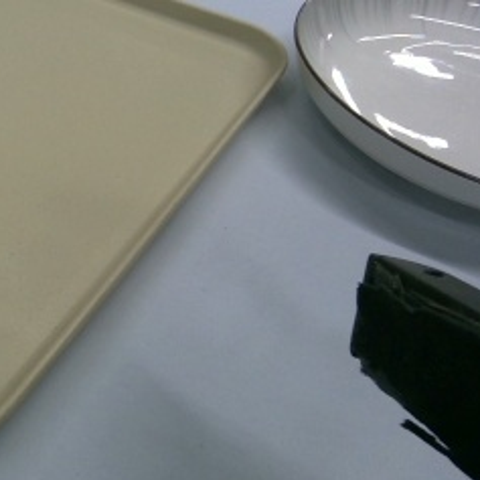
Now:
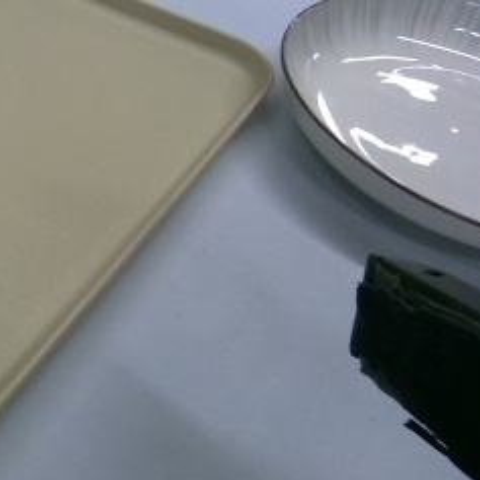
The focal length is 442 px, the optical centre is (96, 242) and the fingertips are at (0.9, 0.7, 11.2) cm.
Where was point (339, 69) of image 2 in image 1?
[353, 49]
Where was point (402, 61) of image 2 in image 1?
[416, 39]
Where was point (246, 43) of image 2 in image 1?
[257, 28]
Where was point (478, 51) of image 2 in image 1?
out of view
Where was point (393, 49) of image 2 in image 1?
[407, 27]
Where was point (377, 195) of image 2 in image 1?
[398, 167]
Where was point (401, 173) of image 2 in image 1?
[420, 148]
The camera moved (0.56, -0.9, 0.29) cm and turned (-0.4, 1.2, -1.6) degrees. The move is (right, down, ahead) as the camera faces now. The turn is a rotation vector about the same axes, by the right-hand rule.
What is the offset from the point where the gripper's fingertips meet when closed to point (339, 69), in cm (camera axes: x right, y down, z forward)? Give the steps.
In image 1: (353, 49)
Lens distortion: small
Corrected for the turn = (353, 49) rotated by (0.4, -1.2, 1.6) degrees = (347, 55)
Parallax in y = 55 - 69 = -14 px
Pixels from centre = 55 - 242 = -187 px
Depth = (focal length · move down - pixels from centre · move ahead) / parallax = (442 · (-0.9) - (-187) · 0.29) / (-14) = (-397.8 - (-54.23)) / (-14) = -343.57 / (-14) = 24.5 cm
Right of the camera ≈ 13.6 cm
Down from the camera ≈ -9.7 cm
Offset = (right, down, depth) - fingertips = (13.6, -9.7, 24.5) - (0.9, 0.7, 11.2) = (12.7, -10.4, 13.3) cm
If I closed now, would that point be between the fingertips? no
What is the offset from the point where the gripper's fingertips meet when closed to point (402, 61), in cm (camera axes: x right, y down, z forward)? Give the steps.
In image 1: (416, 39)
Lens distortion: small
Corrected for the turn = (416, 39) rotated by (0.4, -1.2, 1.6) degrees = (409, 47)
Parallax in y = 47 - 61 = -14 px
Pixels from centre = 47 - 242 = -195 px
Depth = (focal length · move down - pixels from centre · move ahead) / parallax = (442 · (-0.9) - (-195) · 0.29) / (-14) = (-397.8 - (-56.55)) / (-14) = -341.25 / (-14) = 24.4 cm
Right of the camera ≈ 17.1 cm
Down from the camera ≈ -10.1 cm
Offset = (right, down, depth) - fingertips = (17.1, -10.1, 24.4) - (0.9, 0.7, 11.2) = (16.2, -10.8, 13.2) cm
If I closed now, would that point be between the fingertips? no
